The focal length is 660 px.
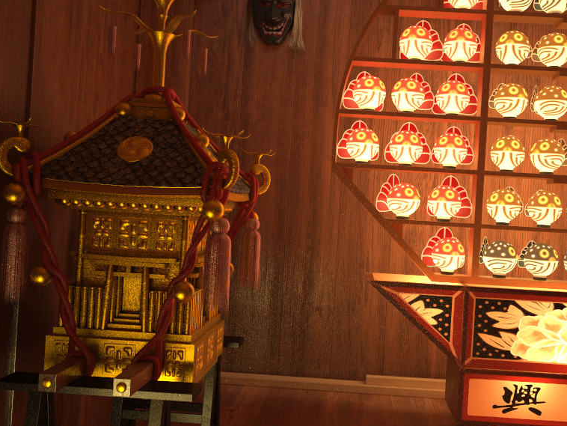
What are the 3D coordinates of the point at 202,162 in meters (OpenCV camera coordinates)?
(-0.20, -0.13, 1.69)

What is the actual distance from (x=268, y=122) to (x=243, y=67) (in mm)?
306

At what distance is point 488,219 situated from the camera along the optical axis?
3265 mm

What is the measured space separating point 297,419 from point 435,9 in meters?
1.80

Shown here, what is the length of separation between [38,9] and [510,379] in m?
2.07

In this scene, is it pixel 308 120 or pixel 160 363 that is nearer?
pixel 160 363

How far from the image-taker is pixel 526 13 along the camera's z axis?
8.64ft

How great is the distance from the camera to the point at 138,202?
171cm

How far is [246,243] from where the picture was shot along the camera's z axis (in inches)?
82.7

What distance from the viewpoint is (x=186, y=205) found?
169 cm

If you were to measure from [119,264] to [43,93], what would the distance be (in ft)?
1.77

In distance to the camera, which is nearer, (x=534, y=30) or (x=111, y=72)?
(x=111, y=72)

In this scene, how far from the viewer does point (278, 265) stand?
11.1ft

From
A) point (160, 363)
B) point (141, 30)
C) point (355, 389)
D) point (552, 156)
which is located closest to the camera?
point (160, 363)

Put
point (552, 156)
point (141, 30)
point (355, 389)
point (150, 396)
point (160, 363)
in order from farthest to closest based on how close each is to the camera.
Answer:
1. point (355, 389)
2. point (552, 156)
3. point (141, 30)
4. point (160, 363)
5. point (150, 396)

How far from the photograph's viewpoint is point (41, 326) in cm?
198

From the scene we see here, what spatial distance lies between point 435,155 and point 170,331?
1.46 m

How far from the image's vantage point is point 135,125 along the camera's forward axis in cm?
180

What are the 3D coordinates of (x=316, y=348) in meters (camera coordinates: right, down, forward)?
(0.17, 0.69, 3.36)

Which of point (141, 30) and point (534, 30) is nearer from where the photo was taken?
point (141, 30)

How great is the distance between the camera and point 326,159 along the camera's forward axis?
11.0 feet

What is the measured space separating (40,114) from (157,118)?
32 cm

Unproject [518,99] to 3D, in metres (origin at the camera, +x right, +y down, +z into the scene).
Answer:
(0.96, -0.46, 2.63)
